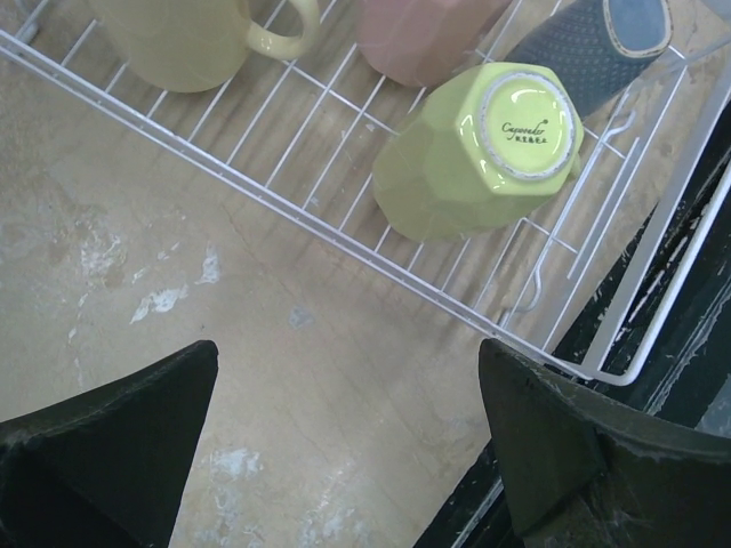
- Which half of the picture would contain the cream-yellow mug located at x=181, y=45, left or right, after a flip that keeps the left and right edges where they are?
- left
- If the image were cropped to keep only x < width / 2, would the lime green cup located at x=488, y=147 be cut out?
- yes
- If a scanner read this picture from top to bottom, which of the lime green cup located at x=488, y=147 or the cream-yellow mug would get scanned first?
- the cream-yellow mug
- A horizontal line sweeps down the photo from the top edge. Which of the lime green cup located at x=488, y=147 or the cream-yellow mug does it touch first?
- the cream-yellow mug
- In the camera's image, would moving the cream-yellow mug straight to the right head it toward the grey-blue cup located at x=597, y=42?
- yes
- If x were measured rightward from the left edge, which of the lime green cup located at x=488, y=147 and the image centre would have the higher x, the object or the centre?
- the object
